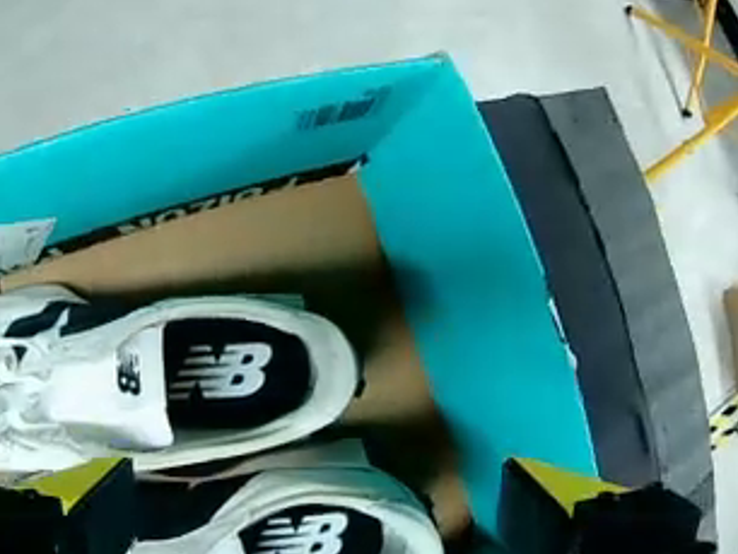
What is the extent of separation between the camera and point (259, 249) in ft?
1.03

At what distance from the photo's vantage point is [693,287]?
4.969ft

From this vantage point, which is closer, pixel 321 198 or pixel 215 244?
pixel 215 244

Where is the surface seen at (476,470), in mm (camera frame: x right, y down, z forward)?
(71, 124, 306)

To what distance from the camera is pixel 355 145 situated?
0.917 feet

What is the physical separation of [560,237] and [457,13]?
4.107 feet

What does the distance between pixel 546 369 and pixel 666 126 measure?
1.84 m

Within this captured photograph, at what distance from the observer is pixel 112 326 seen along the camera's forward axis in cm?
19.9

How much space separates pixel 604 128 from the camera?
0.44 meters

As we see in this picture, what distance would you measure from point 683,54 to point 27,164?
2.38 m

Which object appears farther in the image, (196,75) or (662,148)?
(662,148)

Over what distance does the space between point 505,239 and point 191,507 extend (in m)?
0.20

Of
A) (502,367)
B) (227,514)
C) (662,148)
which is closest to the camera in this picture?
(227,514)

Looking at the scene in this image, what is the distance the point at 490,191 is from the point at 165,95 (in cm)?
110.0

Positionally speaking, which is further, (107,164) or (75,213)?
(75,213)

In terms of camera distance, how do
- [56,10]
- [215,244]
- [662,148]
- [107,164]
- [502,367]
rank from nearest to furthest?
[107,164] < [502,367] < [215,244] < [56,10] < [662,148]

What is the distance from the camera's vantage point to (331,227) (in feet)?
1.09

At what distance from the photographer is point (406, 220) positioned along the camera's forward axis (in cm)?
29.1

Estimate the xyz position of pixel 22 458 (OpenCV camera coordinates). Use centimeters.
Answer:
(-16.3, 8.8, 19.0)

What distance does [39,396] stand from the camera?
18.8cm

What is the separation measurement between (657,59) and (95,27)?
197.8 centimetres

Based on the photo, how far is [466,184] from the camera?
0.22 meters

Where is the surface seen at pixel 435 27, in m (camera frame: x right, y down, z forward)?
(0.206, -0.726, 1.348)
